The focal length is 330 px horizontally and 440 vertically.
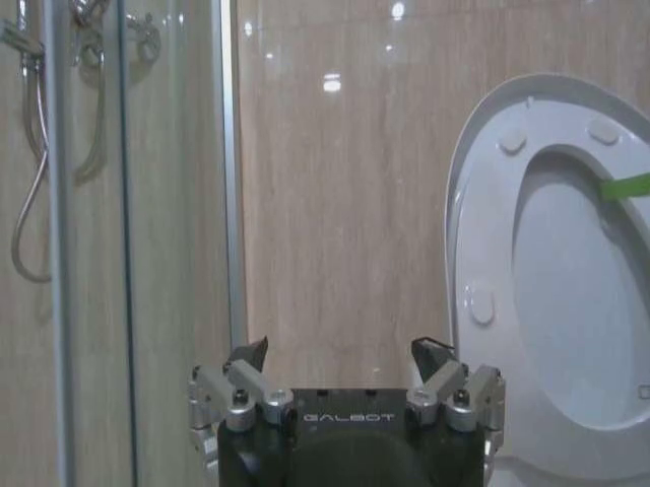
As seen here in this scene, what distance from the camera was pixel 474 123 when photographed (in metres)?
0.543

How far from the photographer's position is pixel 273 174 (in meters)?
0.800

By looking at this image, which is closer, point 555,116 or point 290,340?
point 555,116

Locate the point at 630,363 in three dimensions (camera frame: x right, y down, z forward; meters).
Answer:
(0.447, 0.126, 0.482)

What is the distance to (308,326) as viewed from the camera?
2.495ft

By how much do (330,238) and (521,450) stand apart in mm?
489

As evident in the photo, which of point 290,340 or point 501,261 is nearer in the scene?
point 501,261

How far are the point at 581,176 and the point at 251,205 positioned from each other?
2.130 ft

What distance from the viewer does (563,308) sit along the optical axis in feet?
1.642

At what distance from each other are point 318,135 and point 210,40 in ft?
0.969

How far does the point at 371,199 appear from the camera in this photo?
2.534 ft

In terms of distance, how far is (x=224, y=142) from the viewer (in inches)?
30.15

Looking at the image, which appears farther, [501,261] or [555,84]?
[555,84]

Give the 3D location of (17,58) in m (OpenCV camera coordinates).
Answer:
(-0.810, -0.376, 0.861)

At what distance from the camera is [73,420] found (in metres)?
0.374

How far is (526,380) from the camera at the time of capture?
41.5cm

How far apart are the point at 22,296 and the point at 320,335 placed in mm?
793

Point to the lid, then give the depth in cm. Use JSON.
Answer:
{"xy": [489, 255], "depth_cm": 46.6}
